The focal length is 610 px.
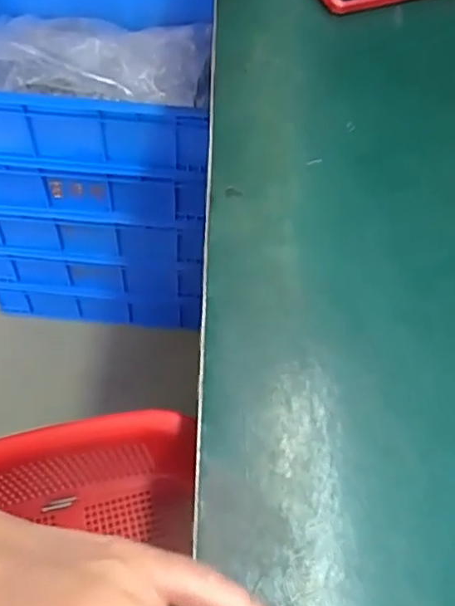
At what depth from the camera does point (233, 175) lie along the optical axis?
0.358 metres

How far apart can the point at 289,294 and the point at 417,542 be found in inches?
5.09

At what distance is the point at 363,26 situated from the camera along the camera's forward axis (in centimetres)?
45.2

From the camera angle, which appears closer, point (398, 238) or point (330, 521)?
point (330, 521)

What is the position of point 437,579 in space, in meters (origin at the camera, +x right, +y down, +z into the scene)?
(0.085, 0.111, 0.255)

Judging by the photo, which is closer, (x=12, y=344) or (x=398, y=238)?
(x=398, y=238)

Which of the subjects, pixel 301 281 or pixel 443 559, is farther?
pixel 301 281

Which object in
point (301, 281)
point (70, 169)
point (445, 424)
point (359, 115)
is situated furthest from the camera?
point (70, 169)

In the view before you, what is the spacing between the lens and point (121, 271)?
97.7cm

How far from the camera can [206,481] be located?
0.267m

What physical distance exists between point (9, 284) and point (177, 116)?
47.9cm

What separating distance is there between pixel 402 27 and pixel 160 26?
0.483 metres

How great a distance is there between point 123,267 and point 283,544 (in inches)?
29.71

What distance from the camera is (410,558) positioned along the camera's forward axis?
0.847 ft

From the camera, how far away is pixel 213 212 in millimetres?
350

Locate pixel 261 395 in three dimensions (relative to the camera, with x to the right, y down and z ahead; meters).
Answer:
(0.016, 0.044, 0.291)

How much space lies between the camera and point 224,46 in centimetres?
43.4

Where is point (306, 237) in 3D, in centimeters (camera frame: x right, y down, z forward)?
(4.4, -3.7, 34.3)

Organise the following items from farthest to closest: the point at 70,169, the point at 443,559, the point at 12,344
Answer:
the point at 12,344, the point at 70,169, the point at 443,559

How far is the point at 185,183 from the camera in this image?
80.9 centimetres

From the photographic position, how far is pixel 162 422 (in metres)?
0.321

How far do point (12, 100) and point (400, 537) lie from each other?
2.111 ft

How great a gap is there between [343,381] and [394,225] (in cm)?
10.5
